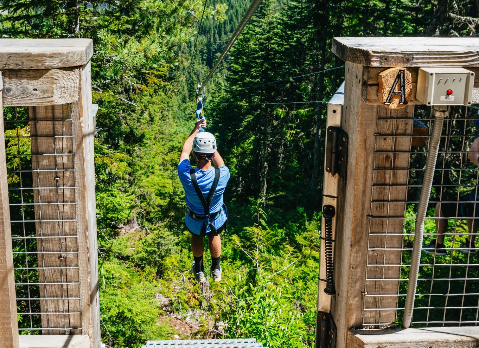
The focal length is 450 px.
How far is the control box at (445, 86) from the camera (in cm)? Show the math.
Endpoints: (417, 86), (473, 86)
Physical size ≈ 22.9 cm
Apparent size = 473 - 417 = 56 px
Depth = focal length × physical size / apparent size = 450 × 22.9 / 56 = 184.0 cm
